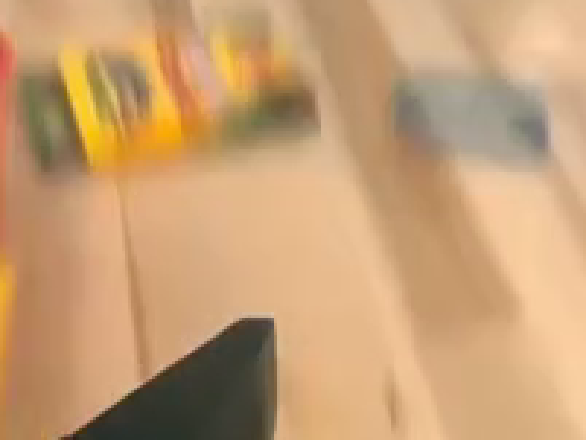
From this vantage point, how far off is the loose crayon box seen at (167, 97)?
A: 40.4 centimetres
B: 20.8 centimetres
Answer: A
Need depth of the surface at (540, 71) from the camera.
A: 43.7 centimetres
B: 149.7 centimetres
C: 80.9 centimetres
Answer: A
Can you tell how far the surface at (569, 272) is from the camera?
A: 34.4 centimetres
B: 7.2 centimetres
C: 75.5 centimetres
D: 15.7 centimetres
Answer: A
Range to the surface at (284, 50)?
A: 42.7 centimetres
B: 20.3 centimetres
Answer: A
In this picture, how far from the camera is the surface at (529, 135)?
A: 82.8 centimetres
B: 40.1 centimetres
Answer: B
